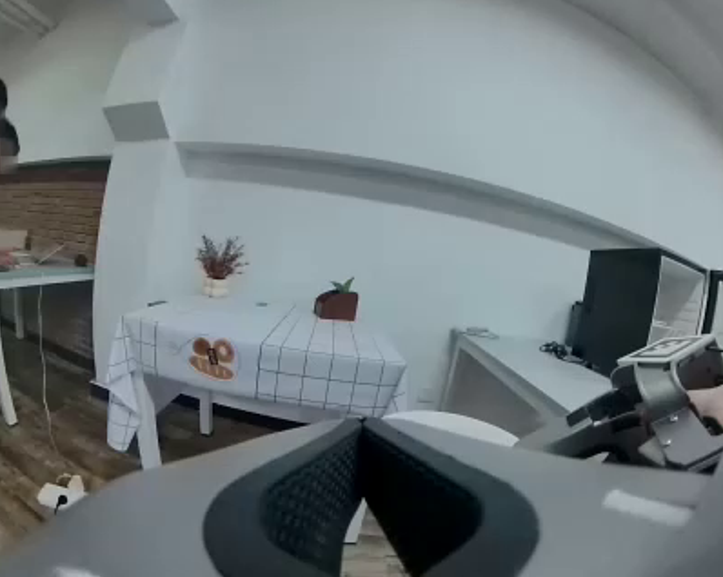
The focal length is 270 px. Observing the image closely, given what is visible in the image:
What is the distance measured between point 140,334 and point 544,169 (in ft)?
5.824

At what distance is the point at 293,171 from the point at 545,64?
1.547 metres

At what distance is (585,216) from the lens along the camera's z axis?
1235mm

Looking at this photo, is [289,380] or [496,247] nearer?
[289,380]

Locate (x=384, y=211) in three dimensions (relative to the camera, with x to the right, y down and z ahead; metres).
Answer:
(0.113, -0.387, 1.335)

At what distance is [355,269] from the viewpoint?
4.457 ft

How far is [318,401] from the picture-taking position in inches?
27.25

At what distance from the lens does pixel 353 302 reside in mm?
1138

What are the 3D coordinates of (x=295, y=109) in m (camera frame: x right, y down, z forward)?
(-0.312, -0.838, 1.133)

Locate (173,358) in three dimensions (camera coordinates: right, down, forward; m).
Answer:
(-0.513, 0.190, 0.652)

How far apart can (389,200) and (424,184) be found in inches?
7.87

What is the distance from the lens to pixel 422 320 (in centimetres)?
138.5

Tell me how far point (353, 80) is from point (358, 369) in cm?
127.5

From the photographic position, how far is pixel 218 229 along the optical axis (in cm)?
133.2

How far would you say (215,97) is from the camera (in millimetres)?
1118

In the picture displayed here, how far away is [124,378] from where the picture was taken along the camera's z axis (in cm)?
63.1

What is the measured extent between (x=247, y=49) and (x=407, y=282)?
1485 mm

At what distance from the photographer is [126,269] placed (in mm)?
1165

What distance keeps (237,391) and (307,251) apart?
82.0 centimetres

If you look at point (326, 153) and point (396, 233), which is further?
point (396, 233)
